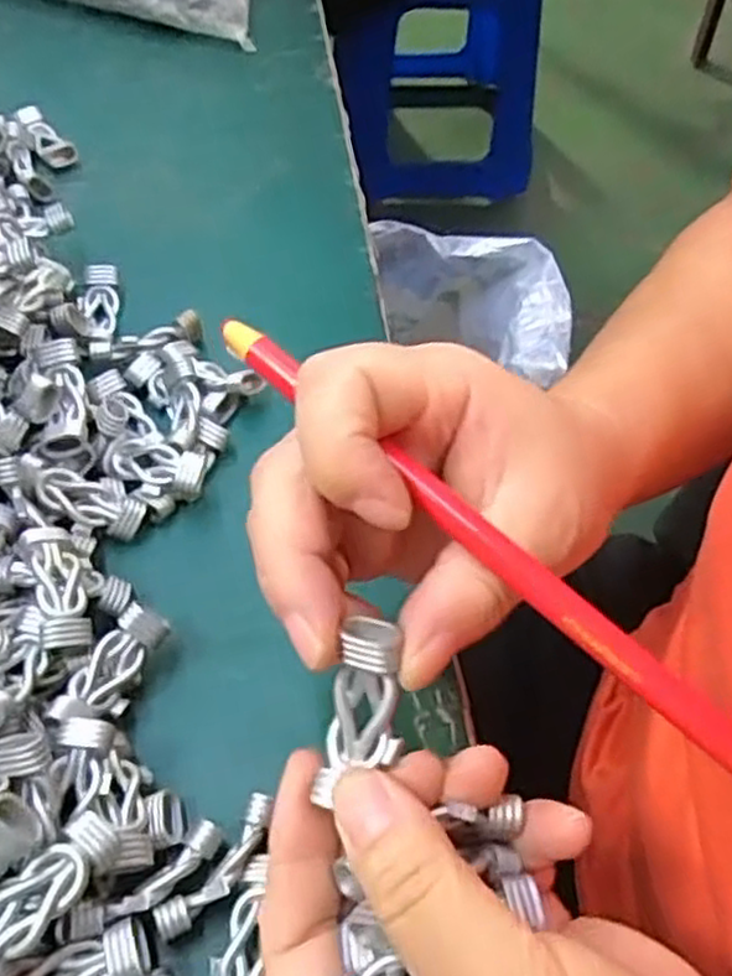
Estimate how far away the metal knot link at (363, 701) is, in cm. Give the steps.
Endpoints: (363, 615), (329, 809)
Physical span ≈ 4.5 cm
Span in pixels = √((363 − 329)² + (809 − 615)²) = 197 px
Focal length ≈ 850 px
Distance = focal length × physical span / span in pixels = 850 × 4.5 / 197 = 19.4 cm
